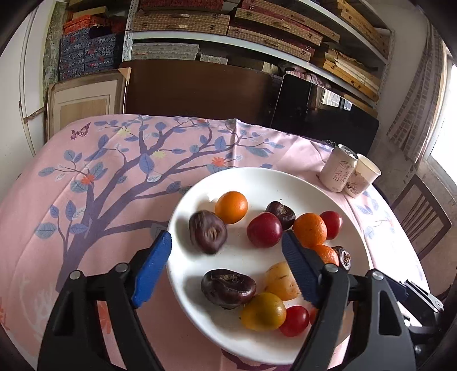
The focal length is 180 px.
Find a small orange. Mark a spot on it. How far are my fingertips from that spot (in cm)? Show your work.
Where the fingertips would meet: at (225, 233), depth ≈ 13.1 cm
Small orange: at (230, 207), depth ≈ 19.3 cm
Forward = object depth − fingertip depth = 19.3 − 13.1 = 6.2 cm
Right of the fingertips ≈ 0.5 cm
Down from the fingertips ≈ -1.3 cm
Distance = √(forward² + right² + down²) = √(6.2² + 0.5² + (-1.3)²) = 6.4 cm
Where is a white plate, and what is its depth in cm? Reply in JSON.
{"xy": [262, 186], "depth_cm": 25.7}
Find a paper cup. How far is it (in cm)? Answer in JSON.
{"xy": [367, 171], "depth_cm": 27.8}
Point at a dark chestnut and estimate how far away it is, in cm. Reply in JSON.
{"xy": [227, 289], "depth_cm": 11.7}
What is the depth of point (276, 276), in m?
0.138
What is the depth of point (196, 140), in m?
0.344
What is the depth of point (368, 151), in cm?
110.4
